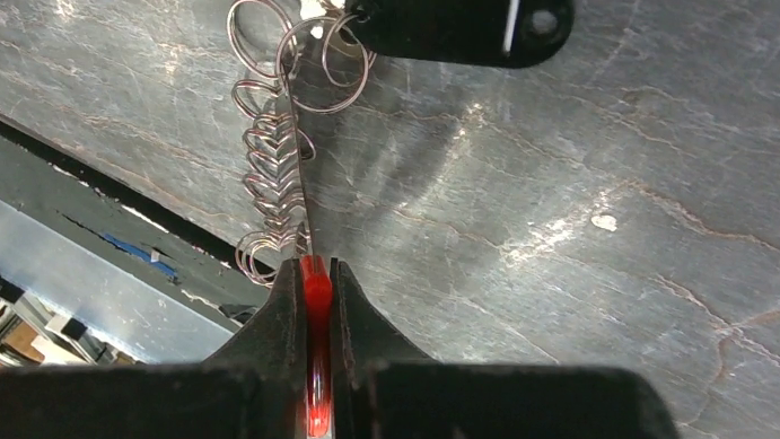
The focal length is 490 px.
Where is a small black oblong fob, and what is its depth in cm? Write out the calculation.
Location: (461, 14)
Endpoints: (345, 2), (573, 21)
Size in pixels = sqrt((573 - 345)^2 + (21 - 2)^2) = 229 px
Actual size: about 4.8 cm
Depth = focal length * actual size / size in pixels = 490 * 4.8 / 229 = 10.3 cm
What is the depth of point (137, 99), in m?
0.192
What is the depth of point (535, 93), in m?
0.114
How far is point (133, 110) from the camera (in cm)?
19.9
